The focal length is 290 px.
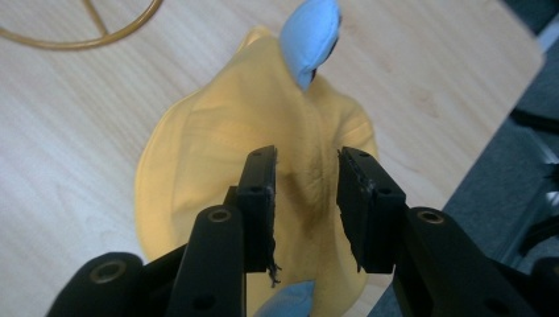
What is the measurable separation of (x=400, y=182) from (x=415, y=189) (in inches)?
0.71

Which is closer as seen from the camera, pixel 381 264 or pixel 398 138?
pixel 381 264

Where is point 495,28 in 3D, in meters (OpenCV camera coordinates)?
(0.258, -0.155, 0.340)

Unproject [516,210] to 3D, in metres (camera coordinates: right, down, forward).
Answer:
(0.897, 0.199, 1.075)

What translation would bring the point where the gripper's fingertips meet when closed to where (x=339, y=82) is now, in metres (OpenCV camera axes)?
(0.049, -0.079, 0.163)

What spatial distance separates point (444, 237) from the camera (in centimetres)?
6.2

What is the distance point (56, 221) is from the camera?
201 millimetres

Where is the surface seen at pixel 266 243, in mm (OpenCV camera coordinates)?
(-3, 23, 78)

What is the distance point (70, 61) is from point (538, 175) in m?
1.503

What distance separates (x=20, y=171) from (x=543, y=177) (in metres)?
1.547

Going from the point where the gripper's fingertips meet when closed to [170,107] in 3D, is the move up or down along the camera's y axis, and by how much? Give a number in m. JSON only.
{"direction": "up", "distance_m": 0.047}

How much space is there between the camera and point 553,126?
1.047 m

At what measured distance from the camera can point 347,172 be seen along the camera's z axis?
9.3cm

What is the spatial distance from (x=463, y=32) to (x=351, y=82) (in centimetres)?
16.5

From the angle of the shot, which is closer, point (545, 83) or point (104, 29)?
point (104, 29)

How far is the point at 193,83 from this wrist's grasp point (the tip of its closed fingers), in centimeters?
16.7

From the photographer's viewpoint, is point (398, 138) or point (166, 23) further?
point (398, 138)

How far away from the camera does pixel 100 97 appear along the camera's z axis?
0.222 m

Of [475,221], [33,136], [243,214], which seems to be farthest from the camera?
[475,221]

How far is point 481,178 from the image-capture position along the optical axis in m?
1.062

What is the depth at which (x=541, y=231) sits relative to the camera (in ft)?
3.416

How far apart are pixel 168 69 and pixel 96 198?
0.115 m

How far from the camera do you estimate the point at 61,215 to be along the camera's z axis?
20.2cm

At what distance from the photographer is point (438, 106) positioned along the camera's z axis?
11.76 inches

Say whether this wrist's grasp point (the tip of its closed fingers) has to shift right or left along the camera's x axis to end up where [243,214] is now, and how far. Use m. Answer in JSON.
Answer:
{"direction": "left", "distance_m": 0.018}

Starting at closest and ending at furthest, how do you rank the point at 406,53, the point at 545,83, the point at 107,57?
the point at 107,57 → the point at 406,53 → the point at 545,83

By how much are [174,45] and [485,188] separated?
1.202 meters
